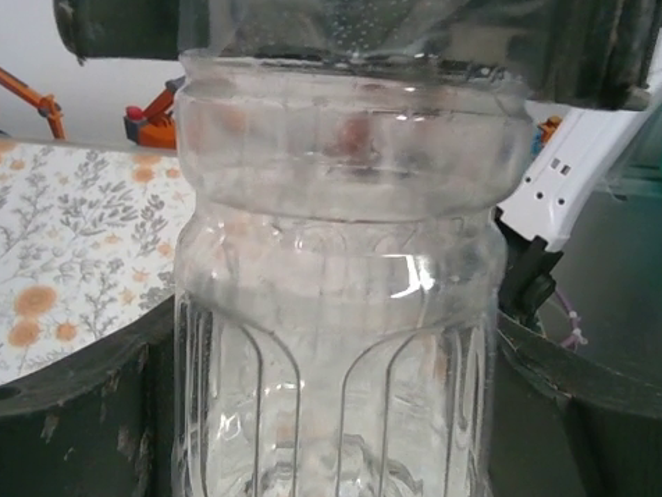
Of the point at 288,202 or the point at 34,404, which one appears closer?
the point at 34,404

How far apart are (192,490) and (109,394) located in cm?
3.1

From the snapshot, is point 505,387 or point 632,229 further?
point 632,229

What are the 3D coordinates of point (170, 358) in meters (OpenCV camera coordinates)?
(-0.032, 0.022, 0.108)

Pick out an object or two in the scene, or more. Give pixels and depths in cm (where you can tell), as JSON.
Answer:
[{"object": "floral worktop", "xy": [10, 251], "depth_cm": 59.9}, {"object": "clear ribbed bottle", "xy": [344, 237]}]

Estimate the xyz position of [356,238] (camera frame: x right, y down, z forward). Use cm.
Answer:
(0.4, -0.2, 9.0)

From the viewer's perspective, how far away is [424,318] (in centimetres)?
9.6

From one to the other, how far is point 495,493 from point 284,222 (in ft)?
0.209

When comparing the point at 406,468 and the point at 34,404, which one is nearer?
the point at 34,404

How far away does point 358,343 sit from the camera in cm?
9.3

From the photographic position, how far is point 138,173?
71.3 cm

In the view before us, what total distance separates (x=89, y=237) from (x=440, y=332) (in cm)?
60.6

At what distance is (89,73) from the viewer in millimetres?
732

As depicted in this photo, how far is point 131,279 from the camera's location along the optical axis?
1.939 feet

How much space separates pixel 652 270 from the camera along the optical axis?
682 mm

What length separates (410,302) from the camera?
94mm

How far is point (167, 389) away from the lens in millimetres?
107

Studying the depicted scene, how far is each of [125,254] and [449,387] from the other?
572 mm
